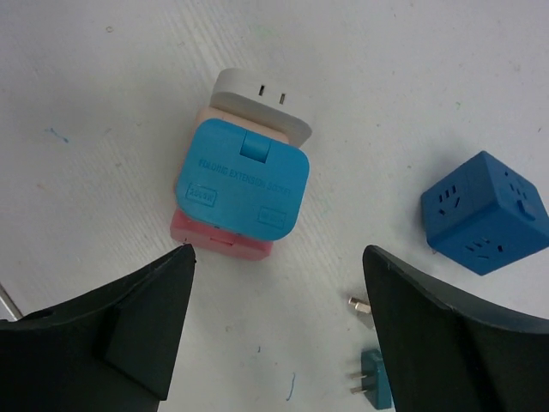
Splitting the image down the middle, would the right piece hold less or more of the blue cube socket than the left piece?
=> more
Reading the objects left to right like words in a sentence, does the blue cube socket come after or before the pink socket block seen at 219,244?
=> after
